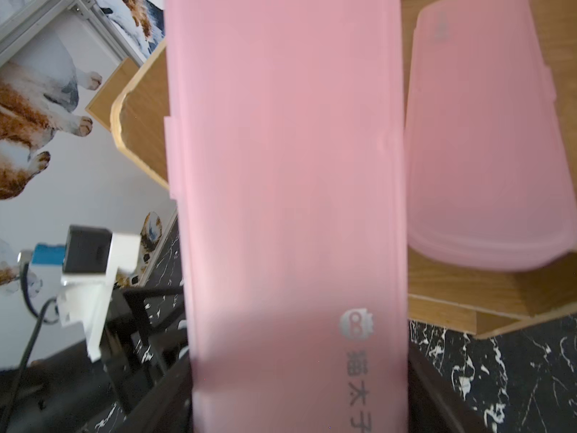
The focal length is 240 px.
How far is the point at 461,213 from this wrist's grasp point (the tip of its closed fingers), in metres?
0.101

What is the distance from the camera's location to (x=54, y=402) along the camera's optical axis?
18.3 centimetres

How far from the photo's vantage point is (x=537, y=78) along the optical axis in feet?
0.451

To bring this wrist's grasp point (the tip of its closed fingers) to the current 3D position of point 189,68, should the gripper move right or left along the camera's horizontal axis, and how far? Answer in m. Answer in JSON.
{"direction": "left", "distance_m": 0.033}

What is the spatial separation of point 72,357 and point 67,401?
0.028 metres

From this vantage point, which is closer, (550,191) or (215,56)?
(215,56)

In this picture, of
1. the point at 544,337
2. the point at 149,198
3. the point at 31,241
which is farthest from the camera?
the point at 149,198

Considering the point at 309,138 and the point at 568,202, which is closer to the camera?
the point at 309,138

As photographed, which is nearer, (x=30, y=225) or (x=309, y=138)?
(x=309, y=138)

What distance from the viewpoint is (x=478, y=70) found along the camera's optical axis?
0.153 metres

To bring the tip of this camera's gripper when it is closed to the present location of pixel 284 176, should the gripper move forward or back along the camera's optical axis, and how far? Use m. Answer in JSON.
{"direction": "back", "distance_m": 0.021}

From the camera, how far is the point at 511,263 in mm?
110

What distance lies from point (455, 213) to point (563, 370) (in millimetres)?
404

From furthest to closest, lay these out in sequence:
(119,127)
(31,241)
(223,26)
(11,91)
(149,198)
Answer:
1. (149,198)
2. (31,241)
3. (11,91)
4. (119,127)
5. (223,26)

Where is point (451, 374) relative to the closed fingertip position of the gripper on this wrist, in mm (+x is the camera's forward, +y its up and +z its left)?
(257, -169, -241)

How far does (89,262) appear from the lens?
0.626ft

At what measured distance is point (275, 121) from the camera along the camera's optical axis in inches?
2.85

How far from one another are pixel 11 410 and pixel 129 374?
0.068m

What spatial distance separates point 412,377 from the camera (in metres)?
0.076

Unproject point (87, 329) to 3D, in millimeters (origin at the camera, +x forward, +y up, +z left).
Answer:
(193, -82, 155)

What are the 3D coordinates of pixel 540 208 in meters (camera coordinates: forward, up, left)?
(0.108, 0.004, -0.117)

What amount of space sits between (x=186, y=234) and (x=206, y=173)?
0.018 meters

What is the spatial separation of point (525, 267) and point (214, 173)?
0.143 meters

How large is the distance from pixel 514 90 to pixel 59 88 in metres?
0.727

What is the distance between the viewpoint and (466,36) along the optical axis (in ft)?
0.559

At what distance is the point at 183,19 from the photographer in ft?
0.237

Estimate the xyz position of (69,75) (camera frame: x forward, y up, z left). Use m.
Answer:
(0.526, 0.275, 0.456)
